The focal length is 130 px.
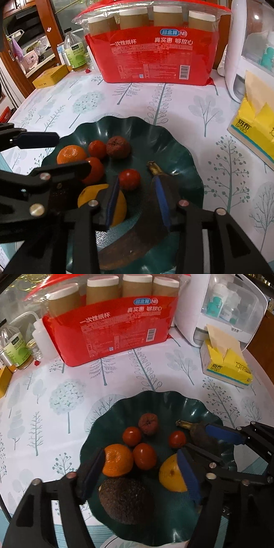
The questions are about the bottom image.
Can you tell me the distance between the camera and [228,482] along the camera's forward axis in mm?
63

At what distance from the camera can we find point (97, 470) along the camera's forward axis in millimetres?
88

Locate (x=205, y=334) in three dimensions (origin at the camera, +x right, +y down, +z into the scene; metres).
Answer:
(0.176, -0.205, 0.261)

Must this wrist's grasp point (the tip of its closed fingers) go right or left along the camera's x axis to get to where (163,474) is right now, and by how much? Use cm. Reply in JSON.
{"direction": "right", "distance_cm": 2.9}

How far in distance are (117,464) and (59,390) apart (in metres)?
0.21

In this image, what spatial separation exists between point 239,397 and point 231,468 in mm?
189

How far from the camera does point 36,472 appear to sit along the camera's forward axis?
0.539 feet

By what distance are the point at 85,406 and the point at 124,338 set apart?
0.17m

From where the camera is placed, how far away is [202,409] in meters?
0.20

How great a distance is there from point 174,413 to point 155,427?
0.05m

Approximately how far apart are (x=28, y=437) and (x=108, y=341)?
26.3 centimetres

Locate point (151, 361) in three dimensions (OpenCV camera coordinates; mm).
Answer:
(32, -112, 281)

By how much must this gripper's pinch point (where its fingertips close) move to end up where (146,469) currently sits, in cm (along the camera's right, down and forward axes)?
(1.0, 3.5, 2.9)

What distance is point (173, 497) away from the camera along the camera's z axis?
0.15m

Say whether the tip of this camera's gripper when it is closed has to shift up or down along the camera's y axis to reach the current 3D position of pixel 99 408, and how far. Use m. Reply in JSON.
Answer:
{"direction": "up", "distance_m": 0.045}

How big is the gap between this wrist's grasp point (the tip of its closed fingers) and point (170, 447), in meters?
0.08

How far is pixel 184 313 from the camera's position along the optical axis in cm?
26.5

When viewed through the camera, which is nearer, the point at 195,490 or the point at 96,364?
the point at 195,490

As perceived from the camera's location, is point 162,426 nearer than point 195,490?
No

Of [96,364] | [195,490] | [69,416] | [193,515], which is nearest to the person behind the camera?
[195,490]

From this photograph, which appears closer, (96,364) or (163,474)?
(163,474)

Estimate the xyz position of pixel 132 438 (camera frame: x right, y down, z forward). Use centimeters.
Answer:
(-0.6, 3.6, 17.3)

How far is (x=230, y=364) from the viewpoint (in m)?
0.22

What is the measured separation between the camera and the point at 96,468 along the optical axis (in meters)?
0.09

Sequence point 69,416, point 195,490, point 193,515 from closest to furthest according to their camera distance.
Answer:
point 195,490
point 193,515
point 69,416

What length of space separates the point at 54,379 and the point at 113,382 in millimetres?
151

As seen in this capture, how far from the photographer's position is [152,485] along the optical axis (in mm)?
163
